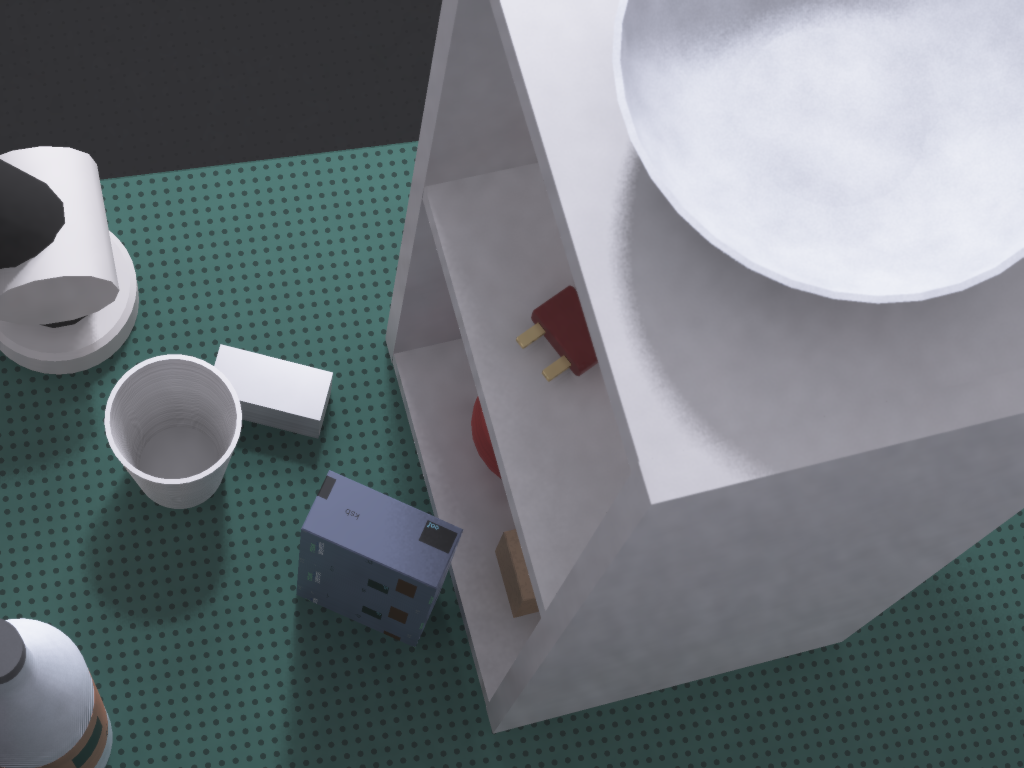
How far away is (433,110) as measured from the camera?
104.6 centimetres

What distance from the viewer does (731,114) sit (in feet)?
2.76

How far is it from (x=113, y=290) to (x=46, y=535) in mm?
176

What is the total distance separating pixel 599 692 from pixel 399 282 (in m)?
0.28

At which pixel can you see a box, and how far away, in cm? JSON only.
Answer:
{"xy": [374, 558], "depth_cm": 118.2}

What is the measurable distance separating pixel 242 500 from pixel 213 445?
4.1 centimetres

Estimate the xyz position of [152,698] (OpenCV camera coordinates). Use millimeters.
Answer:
(-224, 196, 1318)

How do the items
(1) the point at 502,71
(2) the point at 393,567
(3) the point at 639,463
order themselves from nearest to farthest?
(3) the point at 639,463 → (1) the point at 502,71 → (2) the point at 393,567

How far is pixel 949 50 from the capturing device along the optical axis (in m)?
0.86

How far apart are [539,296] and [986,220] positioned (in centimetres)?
33.6

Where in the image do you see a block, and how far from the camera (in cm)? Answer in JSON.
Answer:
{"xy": [277, 390], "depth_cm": 134.5}

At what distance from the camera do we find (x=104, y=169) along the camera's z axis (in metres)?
2.08

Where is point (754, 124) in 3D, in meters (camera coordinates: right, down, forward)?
(0.097, -0.103, 0.841)

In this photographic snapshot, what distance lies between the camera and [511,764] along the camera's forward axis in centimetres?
133.0

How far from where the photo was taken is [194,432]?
4.491 feet

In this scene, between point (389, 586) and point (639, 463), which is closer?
point (639, 463)

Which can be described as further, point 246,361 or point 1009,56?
point 246,361

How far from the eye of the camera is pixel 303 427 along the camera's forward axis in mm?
1365

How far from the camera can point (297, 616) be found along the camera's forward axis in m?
1.34
